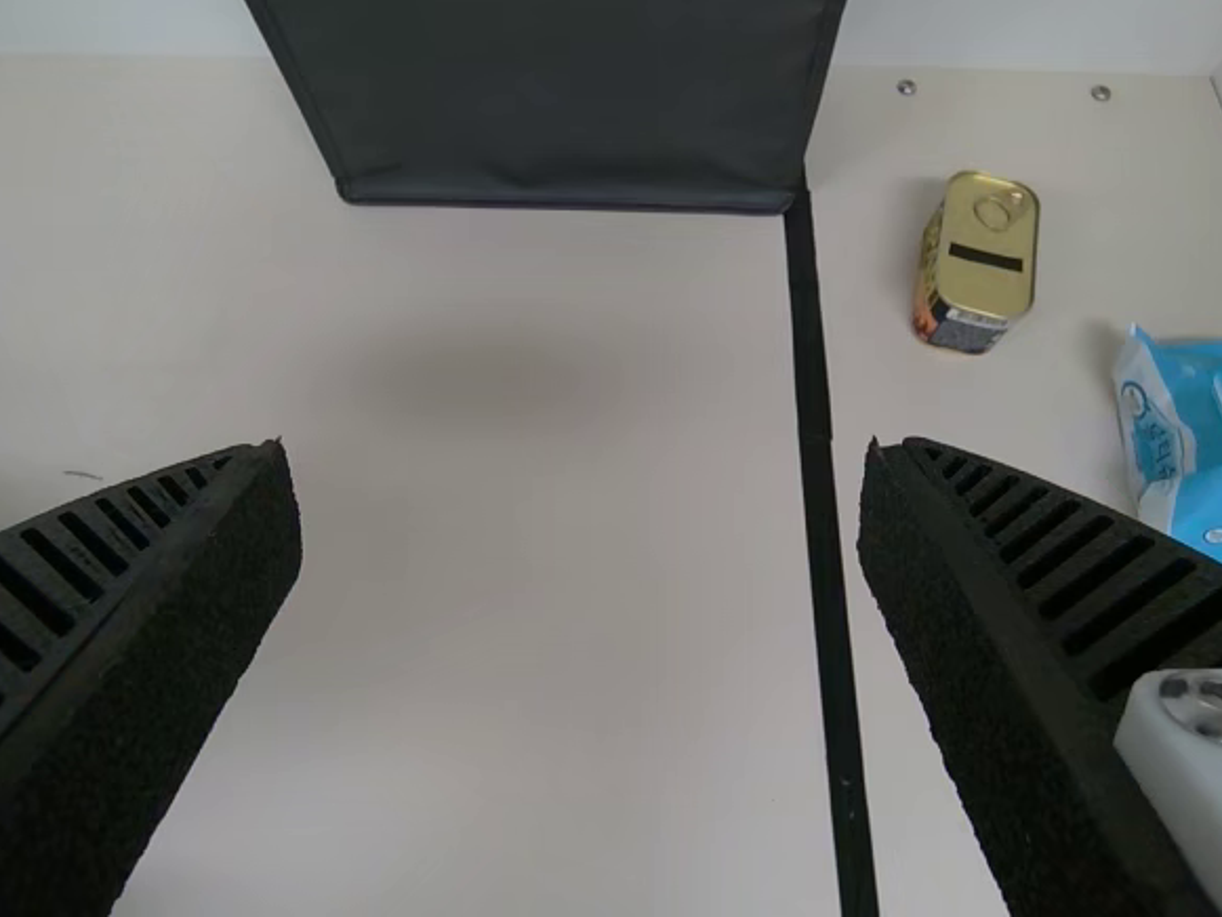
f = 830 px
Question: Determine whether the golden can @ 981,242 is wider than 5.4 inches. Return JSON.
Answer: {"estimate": false}

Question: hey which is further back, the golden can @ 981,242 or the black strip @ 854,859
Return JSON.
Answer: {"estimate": "golden can"}

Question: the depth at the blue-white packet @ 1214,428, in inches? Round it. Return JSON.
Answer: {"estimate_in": 16}

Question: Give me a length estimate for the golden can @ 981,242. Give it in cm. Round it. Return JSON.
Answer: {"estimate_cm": 11}

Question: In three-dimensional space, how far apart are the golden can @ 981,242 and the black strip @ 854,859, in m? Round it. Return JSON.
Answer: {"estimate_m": 0.33}

